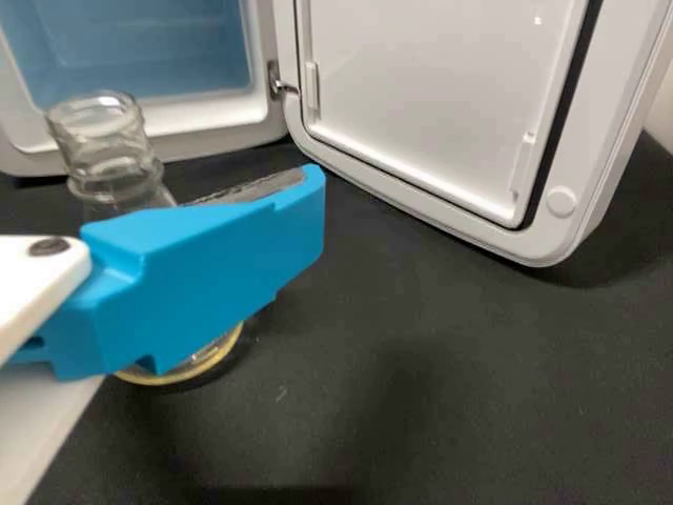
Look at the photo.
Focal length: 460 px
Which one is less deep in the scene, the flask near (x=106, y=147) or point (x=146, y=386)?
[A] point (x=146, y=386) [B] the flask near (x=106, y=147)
B
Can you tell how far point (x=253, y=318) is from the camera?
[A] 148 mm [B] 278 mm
B
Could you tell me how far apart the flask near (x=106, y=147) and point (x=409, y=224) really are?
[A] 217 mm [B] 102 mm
A
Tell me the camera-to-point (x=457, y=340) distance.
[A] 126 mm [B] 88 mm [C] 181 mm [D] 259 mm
D
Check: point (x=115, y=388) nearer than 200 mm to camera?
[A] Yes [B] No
B
